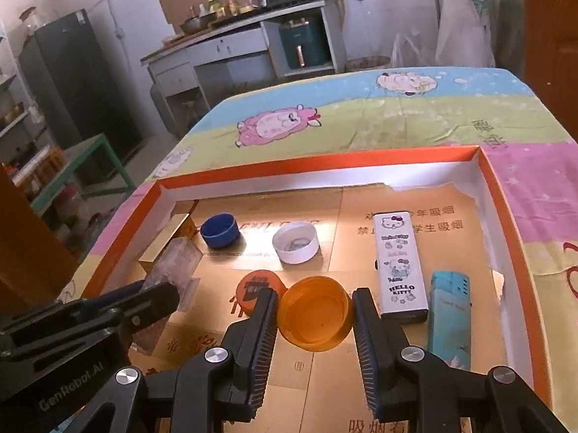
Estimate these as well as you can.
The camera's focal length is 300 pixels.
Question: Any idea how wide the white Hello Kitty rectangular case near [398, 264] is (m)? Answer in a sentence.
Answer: The real-world width of the white Hello Kitty rectangular case near [398, 264] is close to 0.024 m.

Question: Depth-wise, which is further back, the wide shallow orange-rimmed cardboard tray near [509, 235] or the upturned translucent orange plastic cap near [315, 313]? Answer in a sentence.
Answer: Of the pair the wide shallow orange-rimmed cardboard tray near [509, 235] and the upturned translucent orange plastic cap near [315, 313], the one farther out is the wide shallow orange-rimmed cardboard tray.

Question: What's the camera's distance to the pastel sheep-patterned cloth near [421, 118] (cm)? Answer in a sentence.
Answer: Measured from the camera, the pastel sheep-patterned cloth near [421, 118] is 31.4 cm away.

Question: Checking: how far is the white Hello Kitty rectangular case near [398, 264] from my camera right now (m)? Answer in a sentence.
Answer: Measured from the camera, the white Hello Kitty rectangular case near [398, 264] is 0.165 m away.

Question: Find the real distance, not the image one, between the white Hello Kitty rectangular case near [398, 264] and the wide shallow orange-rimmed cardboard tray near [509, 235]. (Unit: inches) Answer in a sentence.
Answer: The wide shallow orange-rimmed cardboard tray near [509, 235] lies at a distance from the white Hello Kitty rectangular case near [398, 264] of about 2.7 in.

